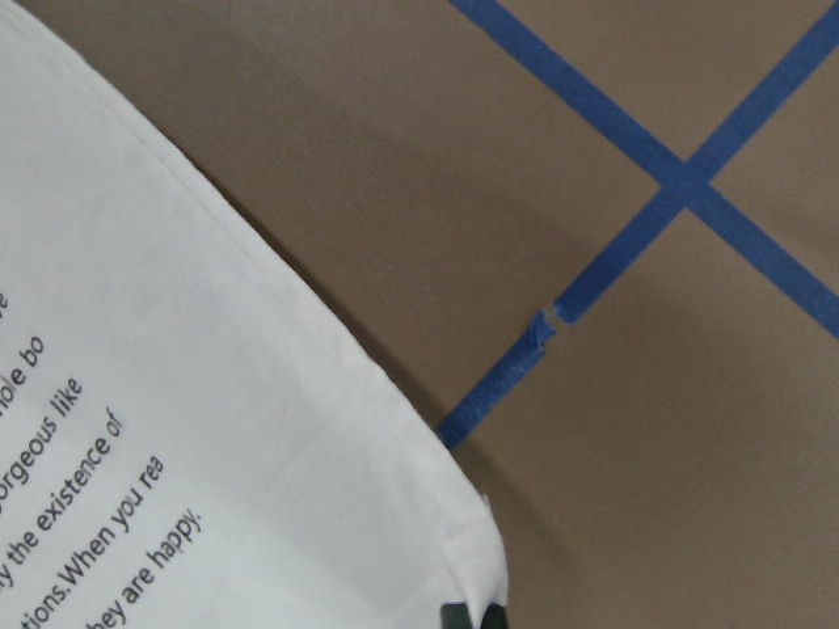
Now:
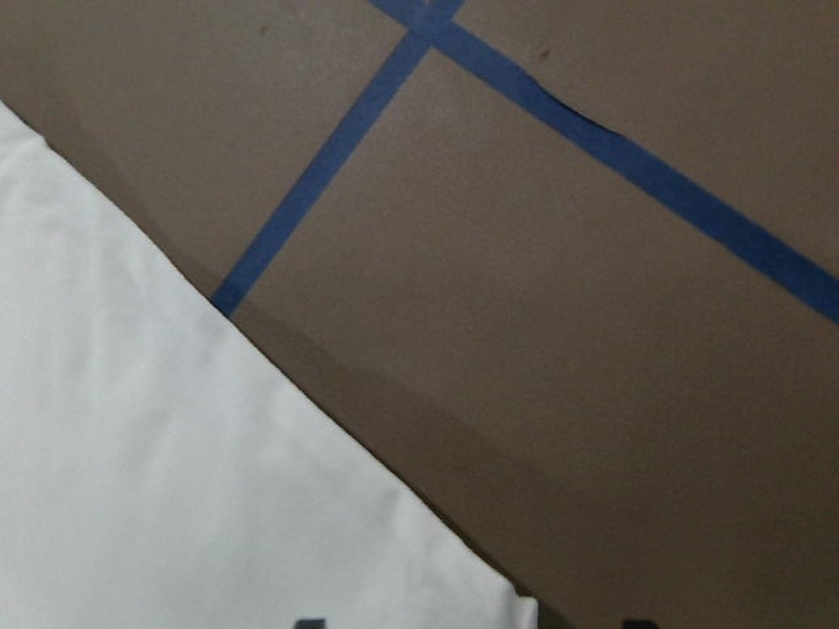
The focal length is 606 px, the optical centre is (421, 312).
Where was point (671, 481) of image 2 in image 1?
out of view
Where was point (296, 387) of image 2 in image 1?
out of view
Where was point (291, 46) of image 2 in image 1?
out of view
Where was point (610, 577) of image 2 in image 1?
out of view
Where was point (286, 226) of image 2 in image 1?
out of view
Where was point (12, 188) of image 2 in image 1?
out of view
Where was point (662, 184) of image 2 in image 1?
out of view
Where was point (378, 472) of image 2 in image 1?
out of view
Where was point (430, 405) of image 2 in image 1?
out of view
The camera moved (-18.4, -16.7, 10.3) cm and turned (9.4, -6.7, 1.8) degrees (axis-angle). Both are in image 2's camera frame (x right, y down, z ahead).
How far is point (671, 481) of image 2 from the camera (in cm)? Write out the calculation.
In image 1: out of view, so can't triangulate
Depth ~ 16.6 cm
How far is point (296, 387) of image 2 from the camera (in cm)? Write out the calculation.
In image 1: out of view, so can't triangulate
Depth ~ 19.9 cm
